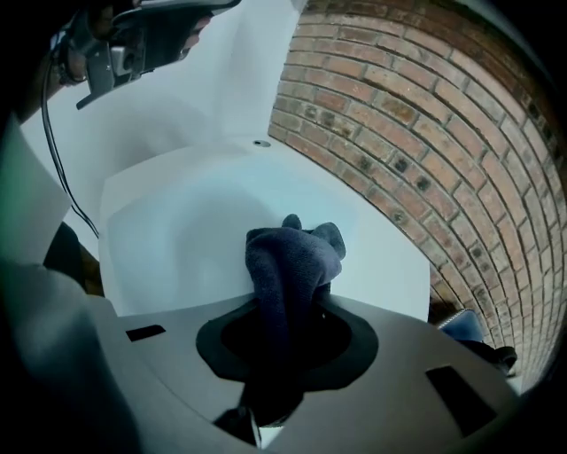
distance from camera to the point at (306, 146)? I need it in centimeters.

~43.9 cm

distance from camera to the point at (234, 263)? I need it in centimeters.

~17.6 cm

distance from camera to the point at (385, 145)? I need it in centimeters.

~27.7 cm

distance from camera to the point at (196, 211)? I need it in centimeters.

~20.9 cm

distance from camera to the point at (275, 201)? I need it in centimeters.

~27.2 cm

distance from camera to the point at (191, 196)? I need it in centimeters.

~22.5 cm

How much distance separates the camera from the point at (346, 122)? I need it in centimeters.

~31.2 cm

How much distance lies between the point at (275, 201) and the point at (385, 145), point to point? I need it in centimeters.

~33.2 cm

